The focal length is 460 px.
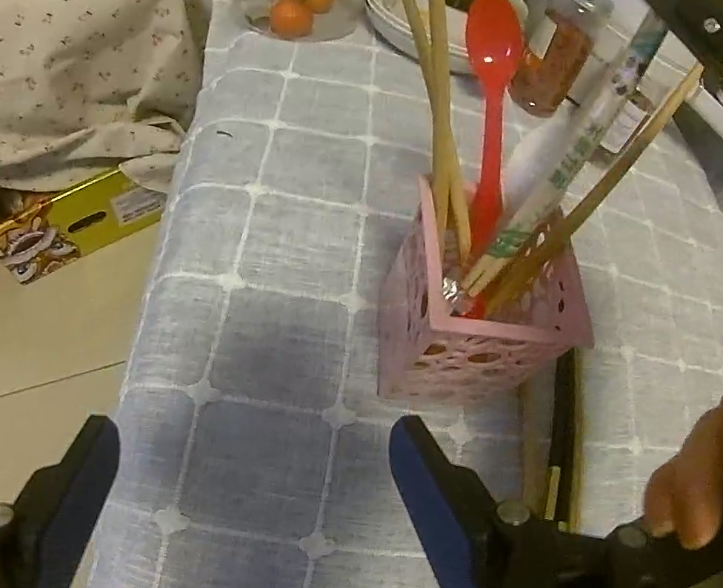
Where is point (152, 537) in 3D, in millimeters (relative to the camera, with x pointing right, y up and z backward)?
(-96, -121, -183)

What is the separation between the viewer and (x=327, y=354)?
0.828 ft

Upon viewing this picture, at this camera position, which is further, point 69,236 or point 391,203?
point 69,236

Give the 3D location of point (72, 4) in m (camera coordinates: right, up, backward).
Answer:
(-0.267, 0.302, -0.321)

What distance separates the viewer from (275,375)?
9.43 inches

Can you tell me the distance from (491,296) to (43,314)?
23.19 inches

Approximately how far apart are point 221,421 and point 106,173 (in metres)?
0.432

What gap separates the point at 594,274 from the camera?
331 millimetres

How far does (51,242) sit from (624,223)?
26.52 inches

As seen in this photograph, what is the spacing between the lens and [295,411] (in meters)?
0.233

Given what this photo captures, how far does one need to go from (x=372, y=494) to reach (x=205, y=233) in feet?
0.603

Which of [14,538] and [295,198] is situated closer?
[14,538]

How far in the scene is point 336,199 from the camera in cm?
30.5

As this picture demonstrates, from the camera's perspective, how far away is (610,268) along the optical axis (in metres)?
0.339

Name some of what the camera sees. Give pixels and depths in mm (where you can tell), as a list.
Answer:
- red spoon [492, 63]: 185 mm
- wrapped chopsticks [577, 152]
- pink perforated holder [481, 329]: 166 mm
- grey checked tablecloth [258, 545]: 195 mm

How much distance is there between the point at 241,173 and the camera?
0.299 meters

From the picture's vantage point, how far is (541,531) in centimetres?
7.5

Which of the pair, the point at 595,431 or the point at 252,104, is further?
the point at 252,104
